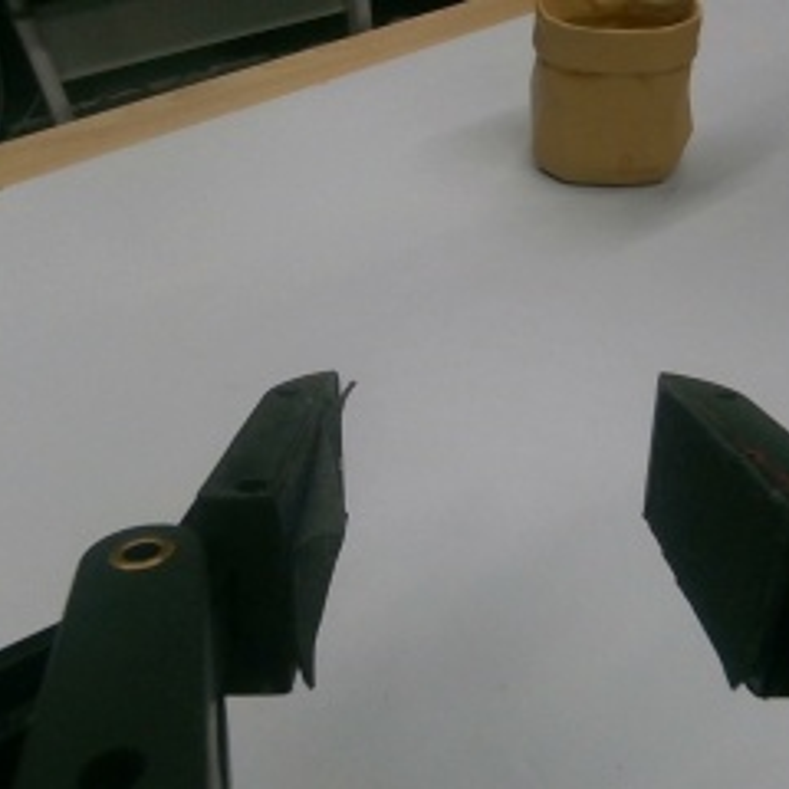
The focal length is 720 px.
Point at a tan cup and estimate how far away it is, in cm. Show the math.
Position in the image: (616, 47)
Edges: (534, 92), (688, 92)
Apparent span = 688 - 534 = 154 px
Real span ≈ 7.2 cm
Distance from the camera = focal length × real span / apparent span = 720 × 7.2 / 154 = 33.7 cm
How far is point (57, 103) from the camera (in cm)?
147.1
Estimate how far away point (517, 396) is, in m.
0.270
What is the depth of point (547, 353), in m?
0.285
